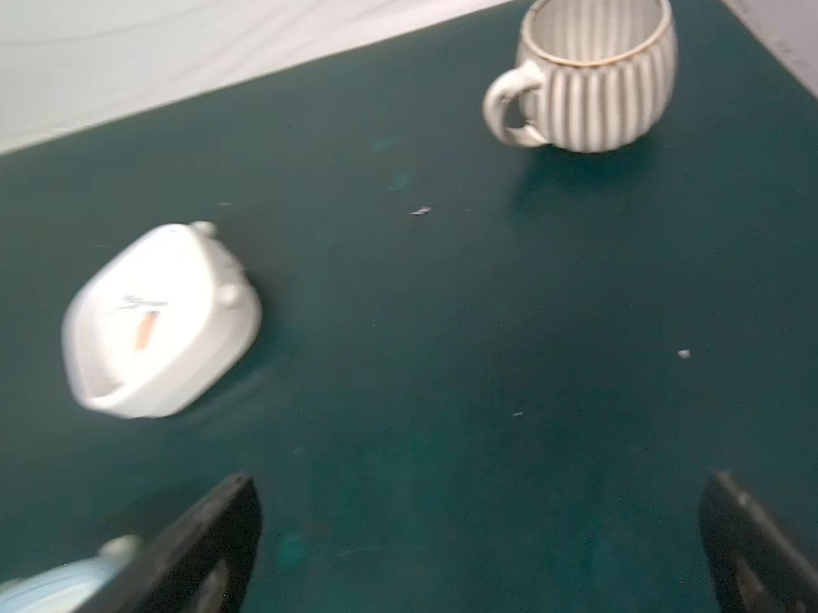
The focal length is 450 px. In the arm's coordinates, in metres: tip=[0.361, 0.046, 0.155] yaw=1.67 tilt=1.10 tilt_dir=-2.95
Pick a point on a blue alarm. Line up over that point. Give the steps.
Blue alarm: at (23, 611)
Where the gripper would land: (524, 558)
Offset right in the picture: about -0.215 m
Offset up in the picture: about -0.020 m
Picture right, in the arm's axes = (cos(yaw), sin(yaw)) = (cos(1.67), sin(1.67)) = (-0.099, 0.995)
Picture up, in the arm's axes = (-sin(yaw), cos(yaw)) = (-0.995, -0.099)
Move = offset right * picture right + offset up * picture up = -0.215 * (-0.099, 0.995) + (-0.020) * (-0.995, -0.099) = (0.041, -0.212) m
Goal = tip + move = (0.361, 0.046) + (0.041, -0.212) = (0.402, -0.166) m
Distance to move = sqrt(0.041^2 + (-0.212)^2) = 0.216 m
Lined up to begin with (within 0.02 m)? 0.216 >= 0.02, so no
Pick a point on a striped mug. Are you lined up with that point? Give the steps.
Striped mug: at (594, 67)
Where the gripper would land: (524, 558)
Offset right in the picture: about 0.064 m
Offset up in the picture: about 0.230 m
Picture right, in the arm's axes = (cos(yaw), sin(yaw)) = (cos(1.67), sin(1.67)) = (-0.099, 0.995)
Picture up, in the arm's axes = (-sin(yaw), cos(yaw)) = (-0.995, -0.099)
Move = offset right * picture right + offset up * picture up = 0.064 * (-0.099, 0.995) + 0.230 * (-0.995, -0.099) = (-0.235, 0.041) m
Goal = tip + move = (0.361, 0.046) + (-0.235, 0.041) = (0.126, 0.087) m
Distance to move = sqrt((-0.235)^2 + 0.041^2) = 0.239 m
Lined up (within 0.02 m)? 0.239 >= 0.02, so no
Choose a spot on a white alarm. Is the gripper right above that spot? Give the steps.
White alarm: at (158, 320)
Where the gripper would land: (524, 558)
Offset right in the picture: about -0.211 m
Offset up in the picture: about 0.112 m
Picture right, in the arm's axes = (cos(yaw), sin(yaw)) = (cos(1.67), sin(1.67)) = (-0.099, 0.995)
Picture up, in the arm's axes = (-sin(yaw), cos(yaw)) = (-0.995, -0.099)
Move = offset right * picture right + offset up * picture up = -0.211 * (-0.099, 0.995) + 0.112 * (-0.995, -0.099) = (-0.091, -0.221) m
Goal = tip + move = (0.361, 0.046) + (-0.091, -0.221) = (0.270, -0.175) m
Distance to move = sqrt((-0.091)^2 + (-0.221)^2) = 0.239 m
Lined up (within 0.02 m)? 0.239 >= 0.02, so no
